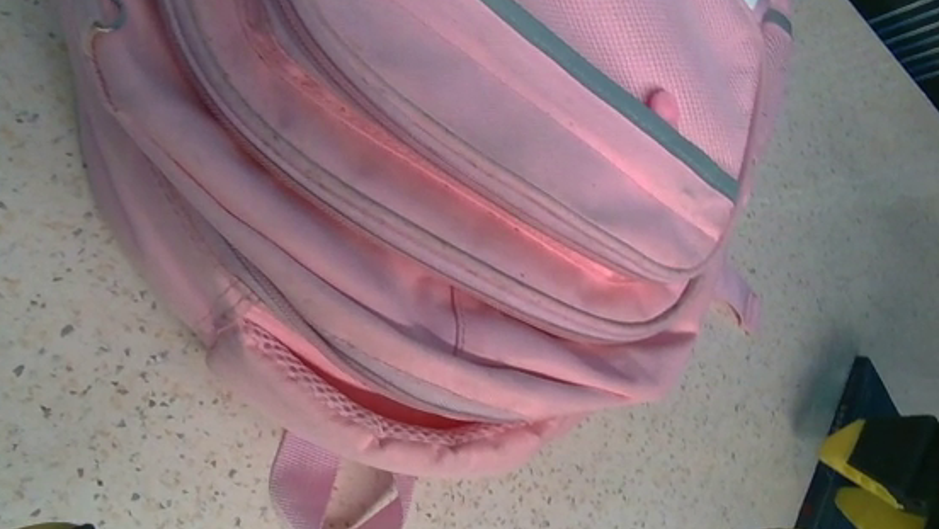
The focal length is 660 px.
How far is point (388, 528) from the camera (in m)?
0.28
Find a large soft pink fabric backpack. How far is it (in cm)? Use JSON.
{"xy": [424, 157], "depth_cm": 20.3}
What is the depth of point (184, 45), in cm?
17.1
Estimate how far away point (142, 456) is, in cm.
23.0
